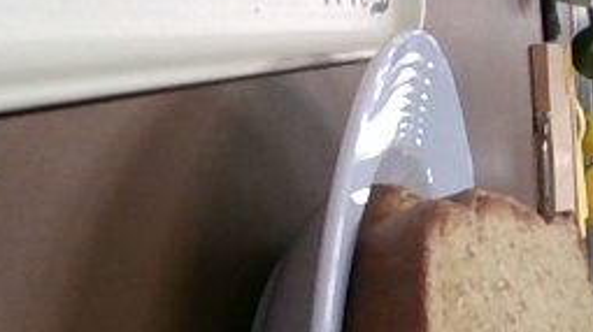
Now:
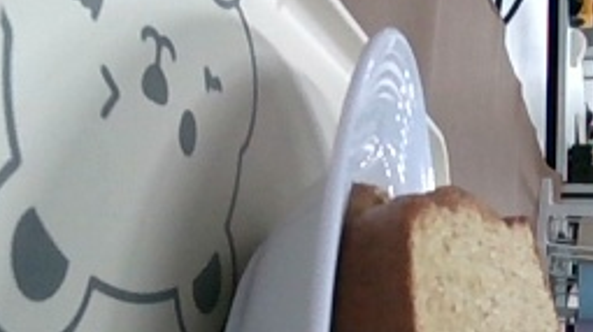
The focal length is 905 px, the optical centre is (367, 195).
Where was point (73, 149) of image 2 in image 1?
out of view
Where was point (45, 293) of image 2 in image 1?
out of view
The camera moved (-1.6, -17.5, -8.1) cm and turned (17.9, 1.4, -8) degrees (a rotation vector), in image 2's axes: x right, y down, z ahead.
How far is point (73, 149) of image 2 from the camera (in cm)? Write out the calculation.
Same point in image 1: out of view, so can't triangulate
Depth by eye ~ 17.0 cm
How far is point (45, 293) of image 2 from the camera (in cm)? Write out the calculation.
Same point in image 1: out of view, so can't triangulate
Depth by eye ~ 16.2 cm
